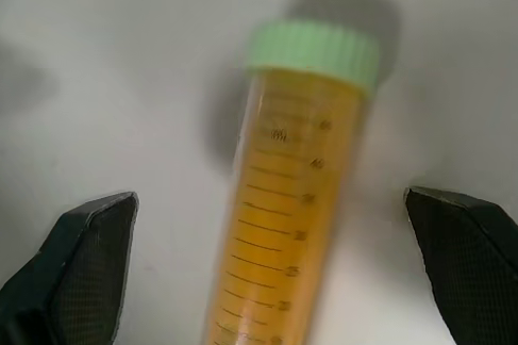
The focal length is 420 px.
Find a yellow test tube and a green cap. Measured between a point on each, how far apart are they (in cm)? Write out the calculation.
Yellow test tube: at (313, 69), depth: about 9.8 cm
Green cap: at (340, 53), depth: about 9.7 cm
Gap across the image: about 0.7 cm
Depth gap = 9.8 - 9.7 = 0.1 cm
Straight-line distance = sqrt(gap across the image^2 + depth gap^2) = sqrt(0.7^2 + 0.1^2) = 0.7 cm
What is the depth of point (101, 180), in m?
0.16
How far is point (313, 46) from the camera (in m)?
0.10
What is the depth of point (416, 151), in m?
0.11
